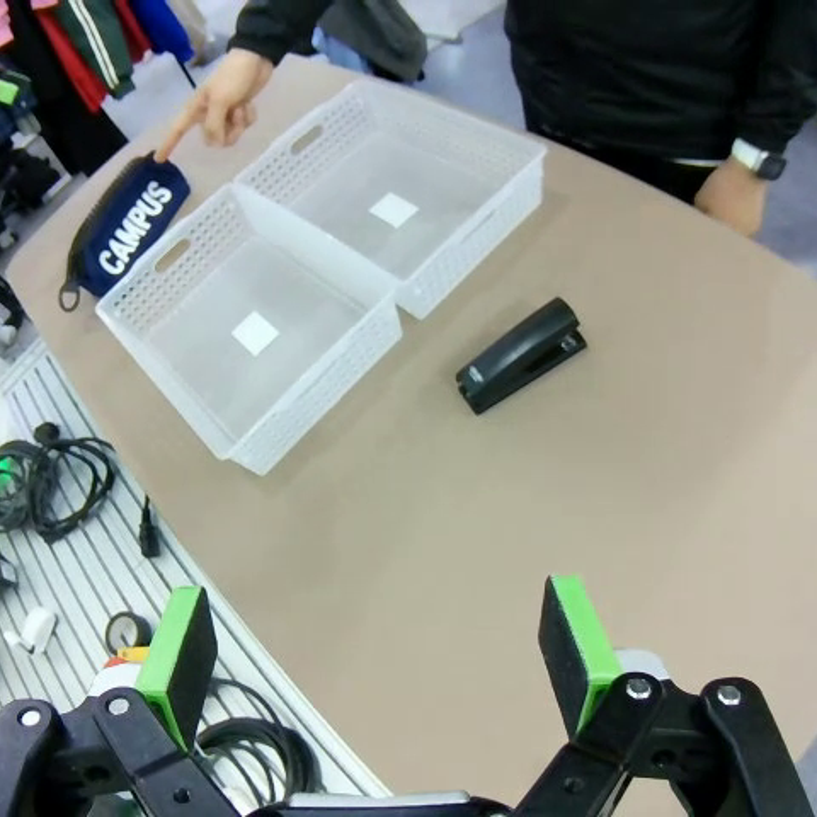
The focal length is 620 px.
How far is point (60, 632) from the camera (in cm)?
72.1
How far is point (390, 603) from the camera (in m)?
0.481
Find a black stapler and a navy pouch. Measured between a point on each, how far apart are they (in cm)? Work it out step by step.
Black stapler: pixel (547, 339), depth ≈ 49.3 cm
Navy pouch: pixel (138, 205), depth ≈ 75.9 cm
Gap across the image ≈ 50.8 cm
Depth gap = 75.9 - 49.3 = 26.6 cm
Total distance = √(gap across the image² + depth gap²) = √(50.8² + 26.6²) = 57.3 cm
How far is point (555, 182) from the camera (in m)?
0.619
